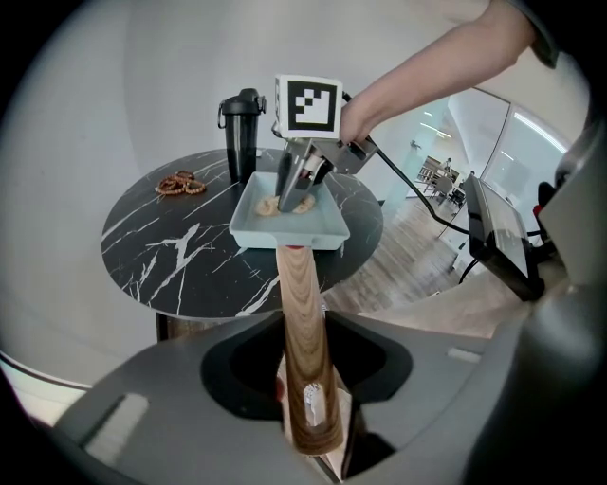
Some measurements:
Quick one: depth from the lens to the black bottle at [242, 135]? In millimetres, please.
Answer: Somewhere near 261 mm.
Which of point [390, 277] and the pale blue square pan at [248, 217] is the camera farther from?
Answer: That would be point [390, 277].
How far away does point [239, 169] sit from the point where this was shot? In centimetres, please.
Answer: It's roughly 31.5 cm from the lens.
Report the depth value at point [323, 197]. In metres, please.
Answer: Roughly 0.275 m from the viewpoint.
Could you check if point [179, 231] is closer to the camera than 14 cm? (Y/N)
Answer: N
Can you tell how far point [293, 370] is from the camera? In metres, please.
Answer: Somewhere near 0.071 m.
